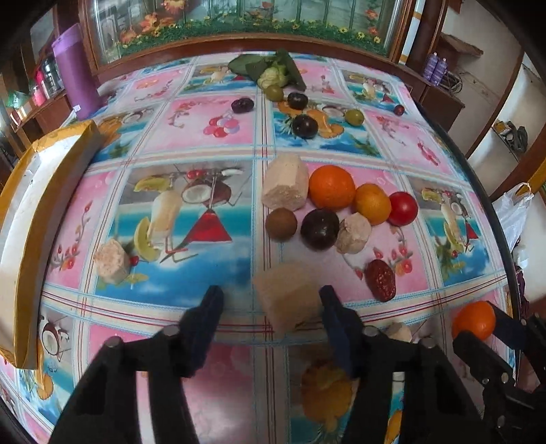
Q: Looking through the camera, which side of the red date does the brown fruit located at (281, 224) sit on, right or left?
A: left
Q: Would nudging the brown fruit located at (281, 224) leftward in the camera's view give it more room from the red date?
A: yes
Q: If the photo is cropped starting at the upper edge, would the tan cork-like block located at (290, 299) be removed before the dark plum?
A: no
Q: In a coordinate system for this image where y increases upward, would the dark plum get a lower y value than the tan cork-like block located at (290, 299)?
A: no
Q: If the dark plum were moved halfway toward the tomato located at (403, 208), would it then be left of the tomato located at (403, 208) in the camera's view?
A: yes
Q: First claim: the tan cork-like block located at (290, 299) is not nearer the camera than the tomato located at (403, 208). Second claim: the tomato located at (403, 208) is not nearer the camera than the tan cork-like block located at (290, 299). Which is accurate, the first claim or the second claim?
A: the second claim
